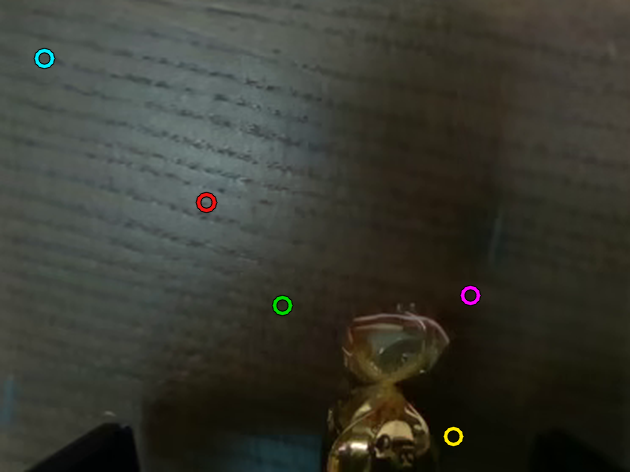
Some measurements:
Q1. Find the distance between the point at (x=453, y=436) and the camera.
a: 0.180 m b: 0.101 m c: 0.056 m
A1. b

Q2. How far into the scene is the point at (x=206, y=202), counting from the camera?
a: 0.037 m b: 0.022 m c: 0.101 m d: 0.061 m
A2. c

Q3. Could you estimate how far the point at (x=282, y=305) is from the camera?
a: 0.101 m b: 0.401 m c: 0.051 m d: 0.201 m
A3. a

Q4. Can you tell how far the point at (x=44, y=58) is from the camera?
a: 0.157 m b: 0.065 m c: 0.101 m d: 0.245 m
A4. c

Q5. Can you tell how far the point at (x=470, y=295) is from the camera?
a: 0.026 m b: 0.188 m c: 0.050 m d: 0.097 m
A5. d

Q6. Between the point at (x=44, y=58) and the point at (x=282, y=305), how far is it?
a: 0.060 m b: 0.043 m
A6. a

